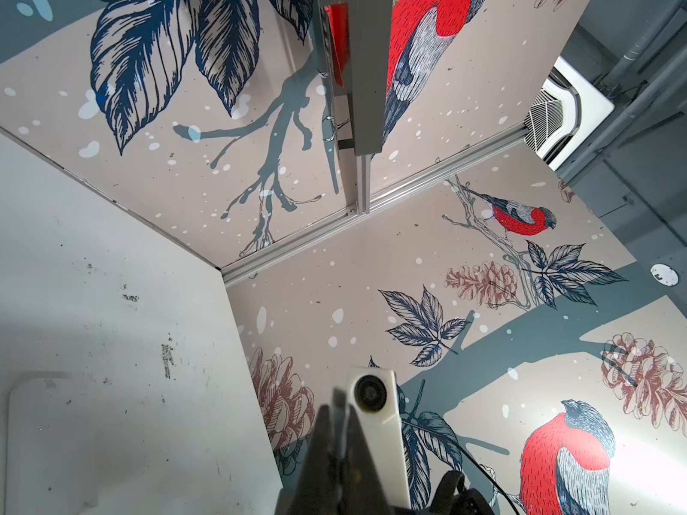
Assess if the spot at pixel (567, 215) is at a larger distance from the camera than the spot at pixel (353, 117).
yes
What is the direct line distance between the spot at pixel (429, 365) and the spot at pixel (353, 117)?
56.7 cm
Tell me by how much the spot at pixel (429, 365) is farther from the camera than the spot at pixel (194, 215).
11.9 cm
How far do you reckon the spot at pixel (194, 215) is from the spot at pixel (43, 75)?
30.0 cm
Could you tell me how far apart the spot at pixel (567, 215) and the spot at pixel (172, 151) really are?
91.4 cm
